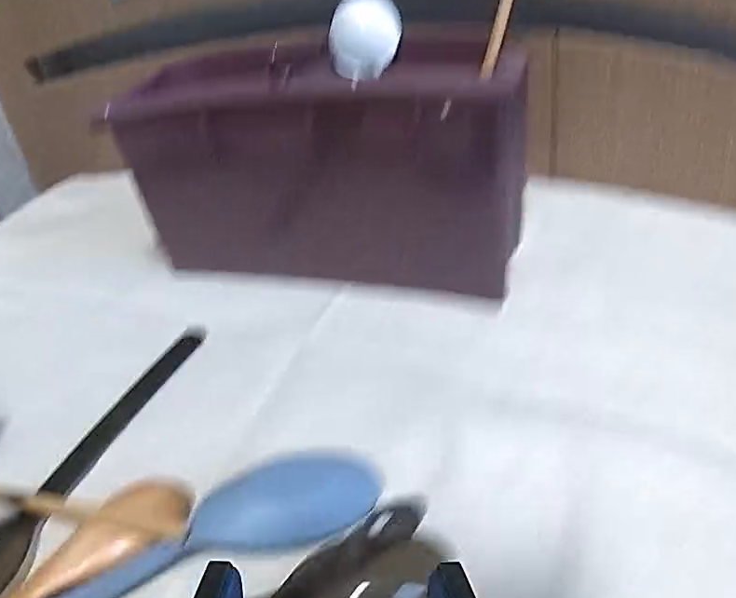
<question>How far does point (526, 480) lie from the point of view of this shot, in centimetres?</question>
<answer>19.0 centimetres.</answer>
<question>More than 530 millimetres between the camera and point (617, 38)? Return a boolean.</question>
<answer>False</answer>
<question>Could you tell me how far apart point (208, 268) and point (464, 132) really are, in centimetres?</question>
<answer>About 16.4 centimetres.</answer>
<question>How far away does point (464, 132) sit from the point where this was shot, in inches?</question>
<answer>The camera is 8.1 inches from point (464, 132).</answer>
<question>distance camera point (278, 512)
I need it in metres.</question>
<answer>Around 0.177 metres.</answer>
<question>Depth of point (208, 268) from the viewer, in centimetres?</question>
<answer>It's 30.6 centimetres away.</answer>
